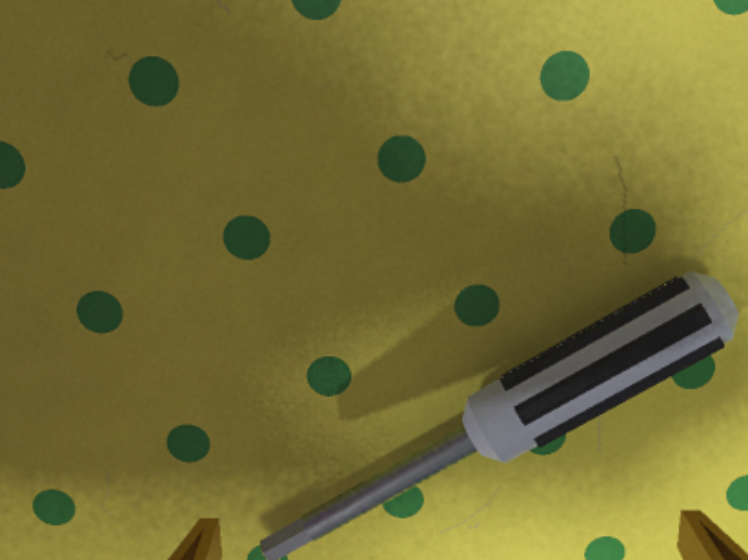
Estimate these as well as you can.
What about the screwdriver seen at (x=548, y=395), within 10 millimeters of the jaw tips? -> No.
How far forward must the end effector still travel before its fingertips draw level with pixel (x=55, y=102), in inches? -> 1.0 inches.
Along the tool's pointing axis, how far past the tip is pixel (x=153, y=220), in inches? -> 1.1 inches.
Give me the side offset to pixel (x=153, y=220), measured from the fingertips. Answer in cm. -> Left: 5.1 centimeters.
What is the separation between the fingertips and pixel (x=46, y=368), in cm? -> 8.0 centimeters.
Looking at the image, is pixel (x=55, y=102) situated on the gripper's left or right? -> Left.
